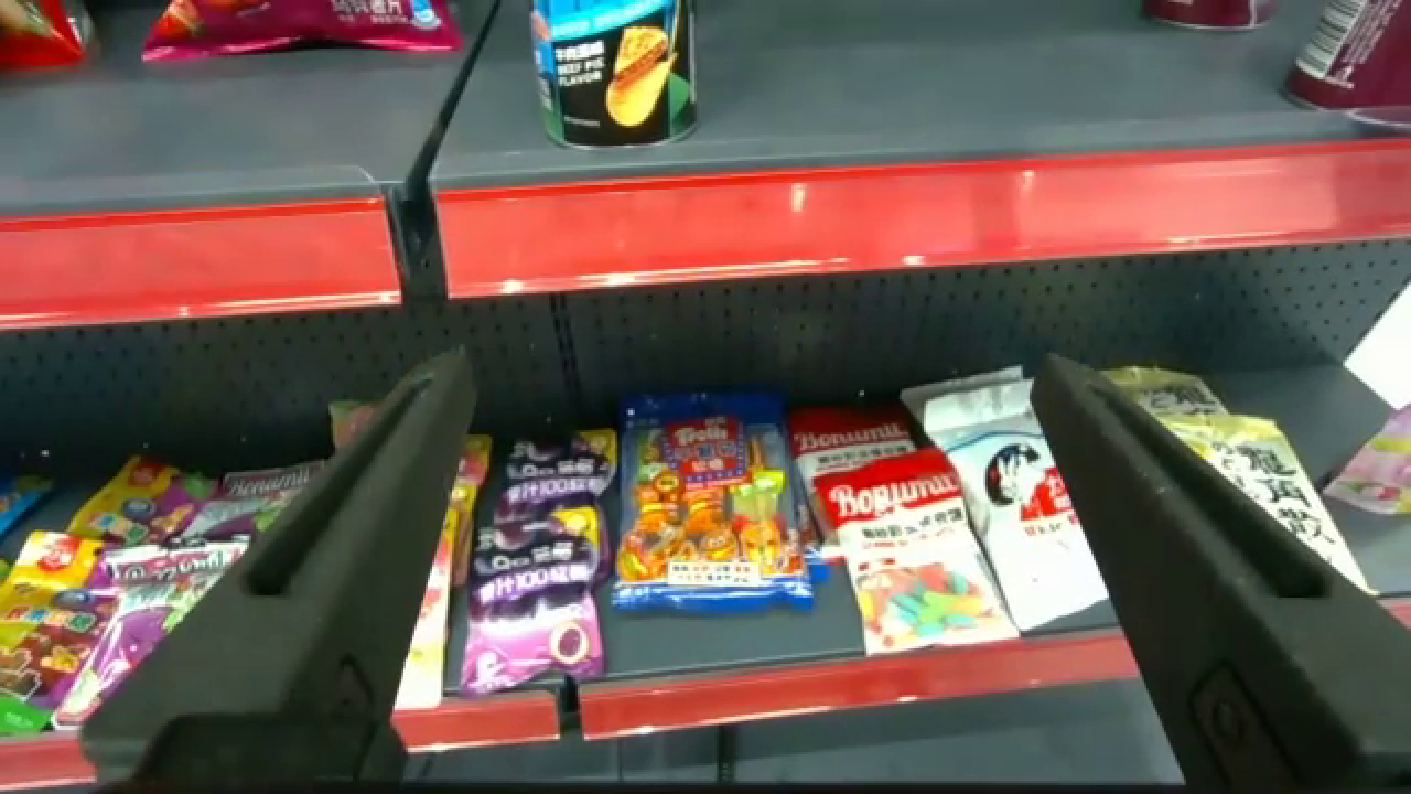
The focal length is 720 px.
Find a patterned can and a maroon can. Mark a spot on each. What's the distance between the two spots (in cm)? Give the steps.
Patterned can: at (614, 45), depth ≈ 26.4 cm
Maroon can: at (1350, 76), depth ≈ 30.6 cm
Gap in the image plane ≈ 31.0 cm
Depth gap = 30.6 - 26.4 = 4.2 cm
Total distance = √(gap in the image plane² + depth gap²) = √(31.0² + 4.2²) = 31.3 cm
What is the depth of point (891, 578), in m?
0.594
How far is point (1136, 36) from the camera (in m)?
0.397
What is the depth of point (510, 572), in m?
0.600
